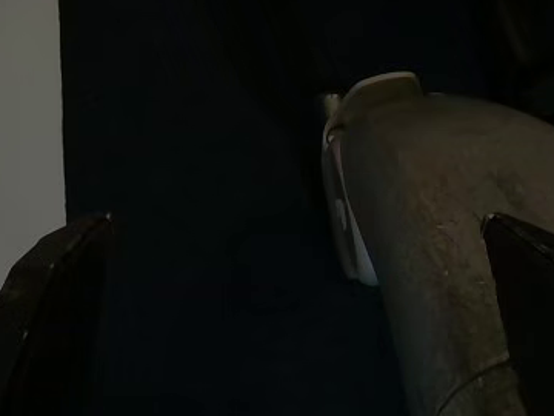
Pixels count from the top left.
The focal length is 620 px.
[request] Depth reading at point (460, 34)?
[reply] 614 mm
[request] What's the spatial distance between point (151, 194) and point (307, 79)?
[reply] 188 mm
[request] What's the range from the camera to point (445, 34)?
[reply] 613 mm
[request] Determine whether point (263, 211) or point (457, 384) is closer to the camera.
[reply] point (457, 384)
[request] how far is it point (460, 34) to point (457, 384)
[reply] 558 mm
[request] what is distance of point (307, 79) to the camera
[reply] 599 mm
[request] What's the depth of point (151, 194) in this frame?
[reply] 593 mm
